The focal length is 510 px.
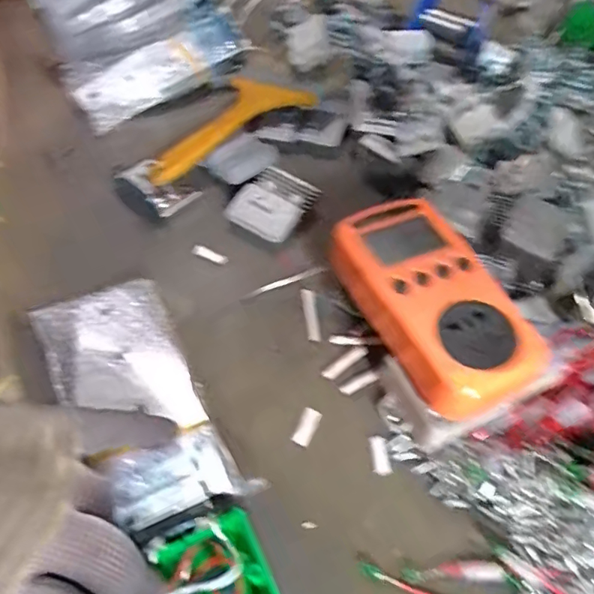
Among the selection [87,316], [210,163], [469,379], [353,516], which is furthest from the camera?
[210,163]

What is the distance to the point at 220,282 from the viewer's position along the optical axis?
0.347 meters

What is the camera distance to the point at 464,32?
492 mm

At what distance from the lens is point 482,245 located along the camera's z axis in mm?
334

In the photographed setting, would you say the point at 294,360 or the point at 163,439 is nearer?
the point at 163,439

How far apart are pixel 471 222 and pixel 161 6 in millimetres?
356

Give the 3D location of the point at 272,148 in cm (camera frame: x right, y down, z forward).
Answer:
(-2.0, -12.0, 41.2)

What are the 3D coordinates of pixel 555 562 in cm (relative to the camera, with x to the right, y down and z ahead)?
(13.0, 13.3, 25.5)

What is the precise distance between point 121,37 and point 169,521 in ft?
1.431

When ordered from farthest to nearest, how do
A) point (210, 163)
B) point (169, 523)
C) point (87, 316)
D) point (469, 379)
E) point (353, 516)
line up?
point (210, 163) → point (87, 316) → point (353, 516) → point (469, 379) → point (169, 523)

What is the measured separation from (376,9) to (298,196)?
32.3cm

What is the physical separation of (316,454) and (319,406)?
30 millimetres

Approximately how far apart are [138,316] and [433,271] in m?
0.175

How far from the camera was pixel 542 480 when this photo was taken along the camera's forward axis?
0.274 m

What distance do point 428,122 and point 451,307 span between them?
0.559 ft

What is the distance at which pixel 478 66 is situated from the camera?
502mm

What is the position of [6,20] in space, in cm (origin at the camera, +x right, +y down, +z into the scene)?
(-31.1, -29.6, 54.5)

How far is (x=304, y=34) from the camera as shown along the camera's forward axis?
16.70 inches

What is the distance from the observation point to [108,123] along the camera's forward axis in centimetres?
42.8

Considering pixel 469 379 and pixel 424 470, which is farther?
pixel 424 470

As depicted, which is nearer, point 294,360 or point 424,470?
point 424,470

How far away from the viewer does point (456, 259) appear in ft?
0.936

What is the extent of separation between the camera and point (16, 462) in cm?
19.0
